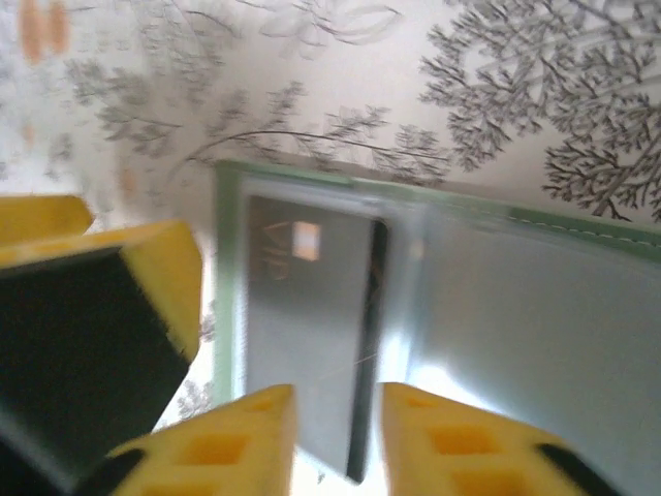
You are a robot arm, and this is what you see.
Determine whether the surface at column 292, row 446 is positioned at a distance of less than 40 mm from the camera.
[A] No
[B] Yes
A
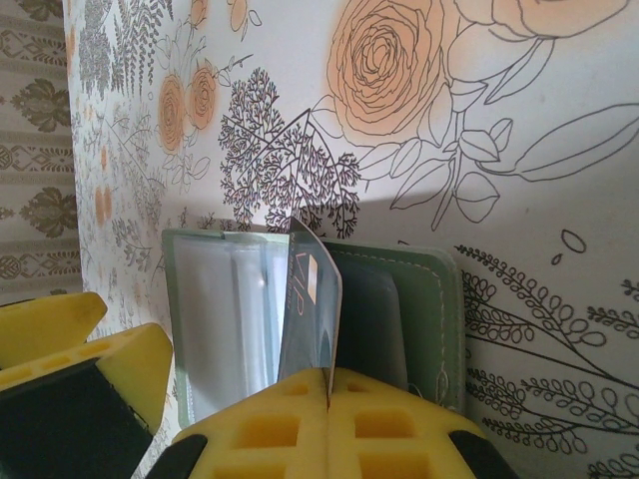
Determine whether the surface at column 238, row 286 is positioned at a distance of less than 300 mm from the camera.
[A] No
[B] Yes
B
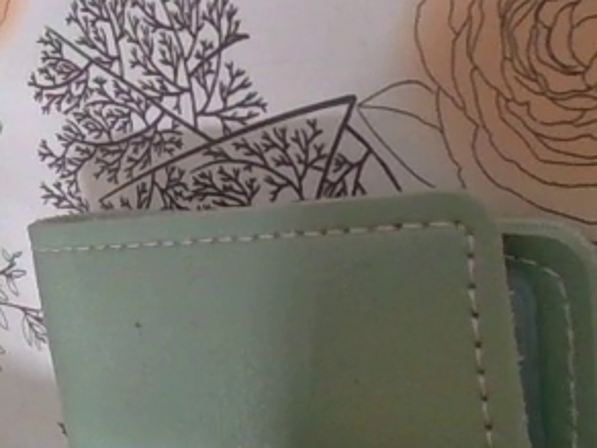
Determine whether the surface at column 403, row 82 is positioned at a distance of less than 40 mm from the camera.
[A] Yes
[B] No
B
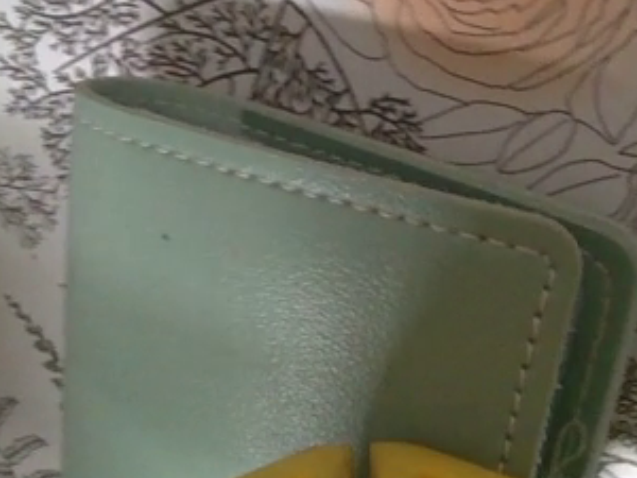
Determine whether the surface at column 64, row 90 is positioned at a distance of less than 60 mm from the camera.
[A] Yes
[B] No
B
